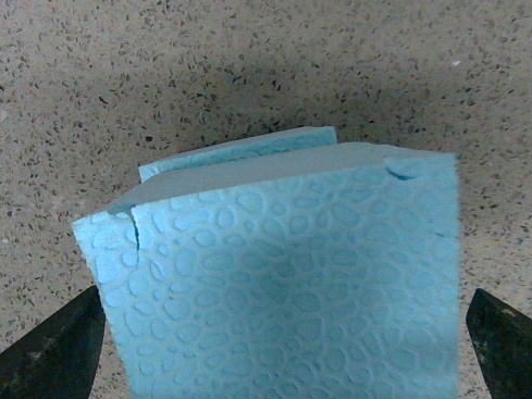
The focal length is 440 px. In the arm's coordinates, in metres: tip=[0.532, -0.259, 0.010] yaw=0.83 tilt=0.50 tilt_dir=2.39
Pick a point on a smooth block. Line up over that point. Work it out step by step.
Smooth block: pixel (277, 287)
Going straight down, the gripper lands at: (285, 304)
Gap right in the image ≈ -0.005 m
Gap up in the image ≈ 0.009 m
Image right, in the arm's axes = (cos(yaw), sin(yaw)) = (cos(0.83), sin(0.83)) = (0.675, 0.738)
Image up, in the arm's axes = (-sin(yaw), cos(yaw)) = (-0.738, 0.675)
Move = gap right × image right + gap up × image up = -0.005 × (0.675, 0.738) + 0.009 × (-0.738, 0.675) = (-0.010, 0.002) m
Goal = tip + move = (0.532, -0.259) + (-0.010, 0.002) = (0.522, -0.257) m
Length of the move = √((-0.010)² + 0.002²) = 0.010 m
Already lined up (within 0.02 m)? 0.010 < 0.02, so yes
